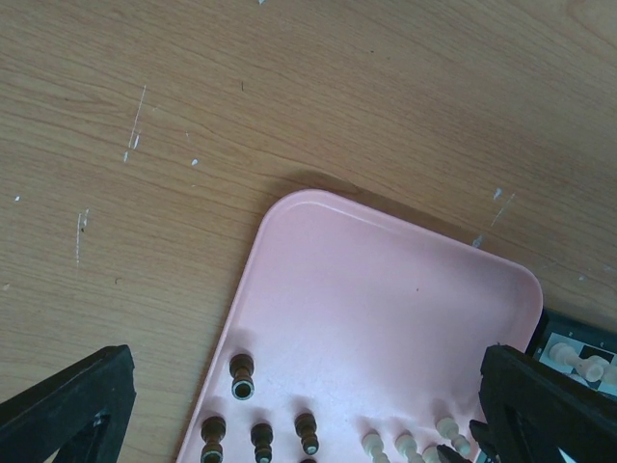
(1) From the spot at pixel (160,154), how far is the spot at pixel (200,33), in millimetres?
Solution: I'd say 75 millimetres.
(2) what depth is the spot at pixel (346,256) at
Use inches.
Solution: Somewhere near 10.1 inches.
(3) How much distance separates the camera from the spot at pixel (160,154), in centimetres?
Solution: The camera is 22.8 centimetres from the spot at pixel (160,154).
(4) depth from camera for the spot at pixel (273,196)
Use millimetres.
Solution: The spot at pixel (273,196) sits about 245 millimetres away.
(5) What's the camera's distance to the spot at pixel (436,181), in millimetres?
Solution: It's 263 millimetres away.
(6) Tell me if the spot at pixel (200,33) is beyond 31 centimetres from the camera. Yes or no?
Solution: no
